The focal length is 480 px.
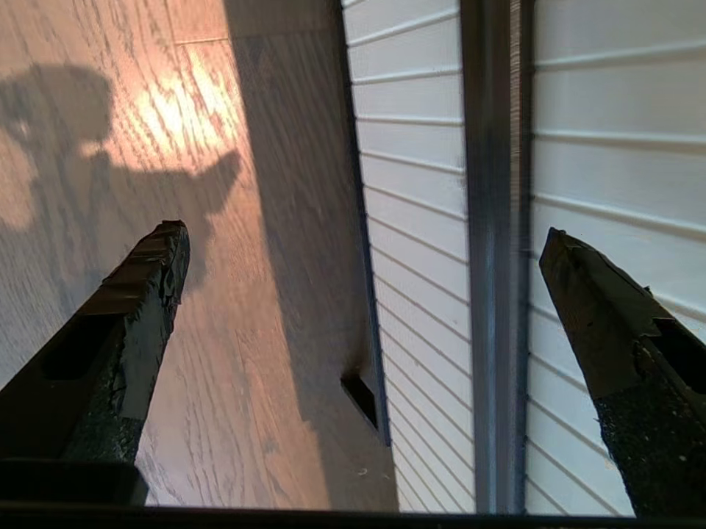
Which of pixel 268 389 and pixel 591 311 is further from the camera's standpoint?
pixel 268 389

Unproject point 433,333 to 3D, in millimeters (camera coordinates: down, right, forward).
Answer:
(40, 45, 276)

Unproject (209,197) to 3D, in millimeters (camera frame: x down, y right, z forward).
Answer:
(-59, -126, 409)

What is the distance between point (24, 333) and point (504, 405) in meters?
0.380

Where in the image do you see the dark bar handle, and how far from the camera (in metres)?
(490, 257), 0.188 metres

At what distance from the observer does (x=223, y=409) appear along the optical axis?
18.46 inches

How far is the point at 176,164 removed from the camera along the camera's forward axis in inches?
15.37

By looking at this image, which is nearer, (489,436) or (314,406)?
(489,436)

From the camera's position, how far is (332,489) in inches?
21.75

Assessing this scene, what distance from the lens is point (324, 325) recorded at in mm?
489

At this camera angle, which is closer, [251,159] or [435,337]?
[435,337]

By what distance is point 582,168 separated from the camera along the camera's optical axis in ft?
0.492

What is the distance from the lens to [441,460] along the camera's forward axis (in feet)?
1.010

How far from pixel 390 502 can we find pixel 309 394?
0.203 meters

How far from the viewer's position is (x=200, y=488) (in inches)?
19.03

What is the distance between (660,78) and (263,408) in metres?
0.448

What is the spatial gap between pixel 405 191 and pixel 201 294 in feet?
0.794

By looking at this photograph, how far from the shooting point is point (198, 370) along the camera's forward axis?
44.7 centimetres
